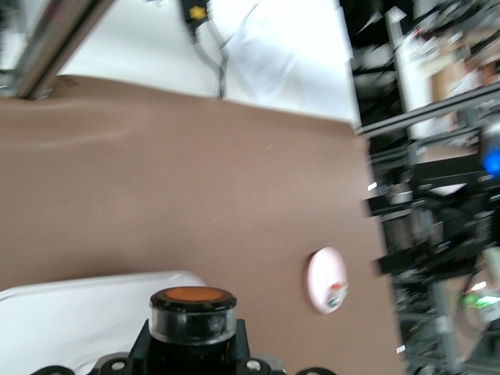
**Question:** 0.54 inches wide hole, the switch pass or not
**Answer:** no

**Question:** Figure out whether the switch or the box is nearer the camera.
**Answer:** the switch

